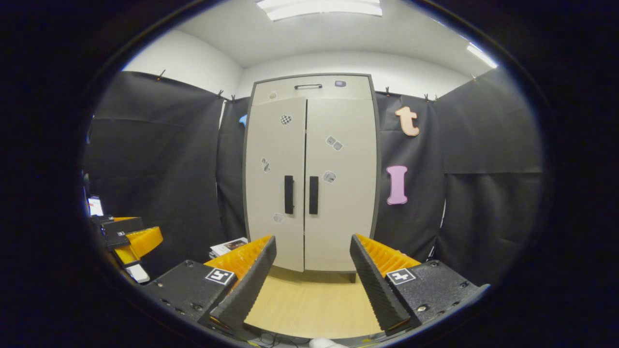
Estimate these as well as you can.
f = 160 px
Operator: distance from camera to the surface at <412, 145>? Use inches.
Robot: 38.8 inches
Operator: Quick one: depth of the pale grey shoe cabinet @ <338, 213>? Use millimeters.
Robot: 541 millimeters
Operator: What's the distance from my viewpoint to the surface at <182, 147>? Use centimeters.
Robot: 81.2 centimeters
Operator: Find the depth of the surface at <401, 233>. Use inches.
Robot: 40.2 inches
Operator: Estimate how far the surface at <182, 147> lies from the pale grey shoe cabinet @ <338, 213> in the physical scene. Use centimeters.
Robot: 112.6 centimeters
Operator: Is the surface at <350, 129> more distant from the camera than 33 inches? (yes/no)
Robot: No
